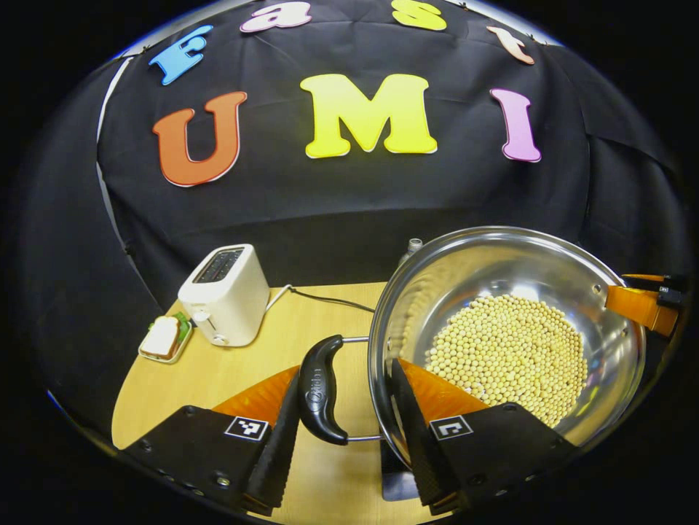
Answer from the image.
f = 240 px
Give me the range from the camera to the spot at pixel column 434, row 159. No need to be exact. Answer: 0.51 meters
i need the depth for the white toaster seen at column 223, row 295
No need to be exact. Answer: 0.26 meters
i need the depth for the spot at pixel column 390, row 179
No need to be exact. Answer: 0.54 meters
